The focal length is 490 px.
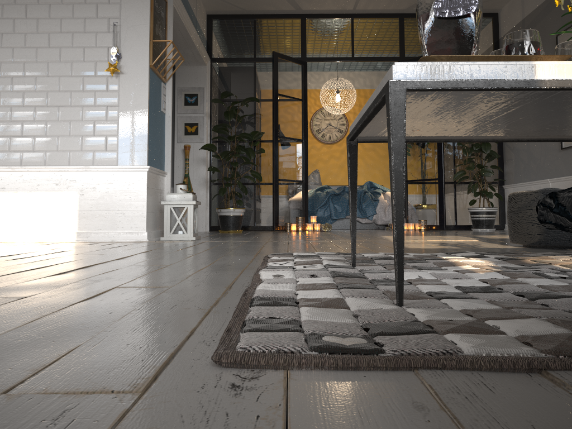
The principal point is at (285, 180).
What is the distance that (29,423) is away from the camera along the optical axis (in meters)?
0.46

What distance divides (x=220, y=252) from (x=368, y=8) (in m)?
5.04

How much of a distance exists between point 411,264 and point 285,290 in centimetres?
71

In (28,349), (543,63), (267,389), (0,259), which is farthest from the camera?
(0,259)

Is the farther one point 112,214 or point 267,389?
point 112,214

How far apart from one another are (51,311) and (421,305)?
752 millimetres

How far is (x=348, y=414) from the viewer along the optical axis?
479mm

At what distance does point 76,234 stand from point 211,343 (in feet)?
11.4

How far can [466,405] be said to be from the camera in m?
0.50

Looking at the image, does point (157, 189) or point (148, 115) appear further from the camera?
point (157, 189)

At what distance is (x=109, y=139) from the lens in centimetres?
392

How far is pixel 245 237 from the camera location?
15.0 ft

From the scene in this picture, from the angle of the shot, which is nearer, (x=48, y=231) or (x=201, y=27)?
(x=48, y=231)

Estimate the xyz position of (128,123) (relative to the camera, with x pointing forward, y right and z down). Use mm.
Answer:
(3922, -1248, -452)

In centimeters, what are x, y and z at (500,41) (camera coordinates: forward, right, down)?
(677, 294, -191)

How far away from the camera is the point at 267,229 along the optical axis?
665 cm

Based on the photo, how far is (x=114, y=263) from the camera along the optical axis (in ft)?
6.77

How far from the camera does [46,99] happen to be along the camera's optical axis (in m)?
3.94

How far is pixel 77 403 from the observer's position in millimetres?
514

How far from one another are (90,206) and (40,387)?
11.7 ft

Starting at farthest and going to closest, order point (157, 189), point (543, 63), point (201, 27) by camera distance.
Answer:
1. point (201, 27)
2. point (157, 189)
3. point (543, 63)

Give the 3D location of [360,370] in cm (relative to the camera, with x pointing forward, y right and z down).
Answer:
(62, 9, 24)

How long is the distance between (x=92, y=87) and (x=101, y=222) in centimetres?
108
